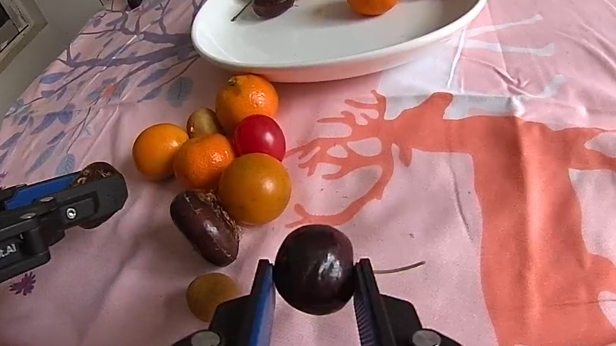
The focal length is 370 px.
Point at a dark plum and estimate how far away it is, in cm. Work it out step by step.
Location: (314, 269)
Edge pixels: (314, 224), (314, 315)
Apparent span = 315 - 224 = 91 px
Real span ≈ 3.0 cm
Depth = focal length × real span / apparent span = 370 × 3.0 / 91 = 12.2 cm
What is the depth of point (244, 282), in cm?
17.5
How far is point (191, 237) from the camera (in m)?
0.163
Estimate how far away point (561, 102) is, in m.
0.189
